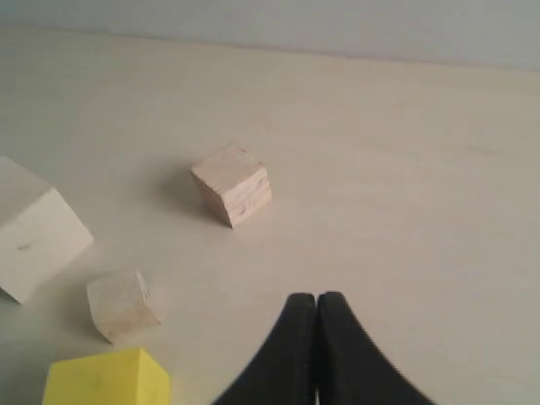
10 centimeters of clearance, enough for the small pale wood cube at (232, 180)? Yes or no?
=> Yes.
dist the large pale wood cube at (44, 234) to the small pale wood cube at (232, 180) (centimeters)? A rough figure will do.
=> Estimated: 16 centimeters.
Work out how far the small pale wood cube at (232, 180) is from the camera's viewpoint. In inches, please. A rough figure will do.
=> It's 17 inches away.
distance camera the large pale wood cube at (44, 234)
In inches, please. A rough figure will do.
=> The large pale wood cube at (44, 234) sits about 16 inches away.
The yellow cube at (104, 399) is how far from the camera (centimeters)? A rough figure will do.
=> The camera is 30 centimeters from the yellow cube at (104, 399).
